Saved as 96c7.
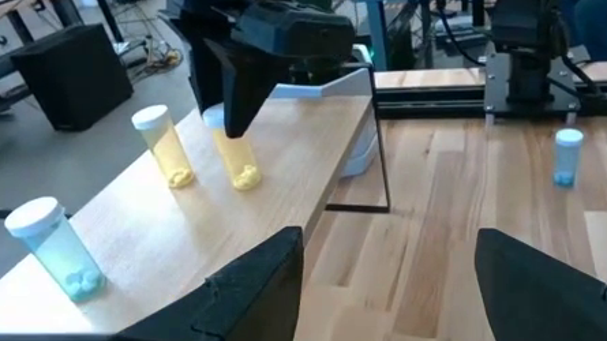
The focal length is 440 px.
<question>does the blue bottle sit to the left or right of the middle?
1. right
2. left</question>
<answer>2. left</answer>
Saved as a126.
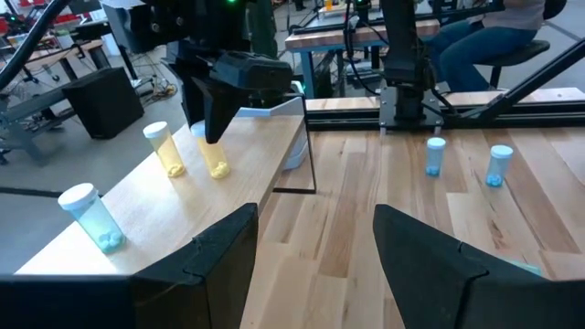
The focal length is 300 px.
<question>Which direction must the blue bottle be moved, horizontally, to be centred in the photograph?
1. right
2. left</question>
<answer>1. right</answer>
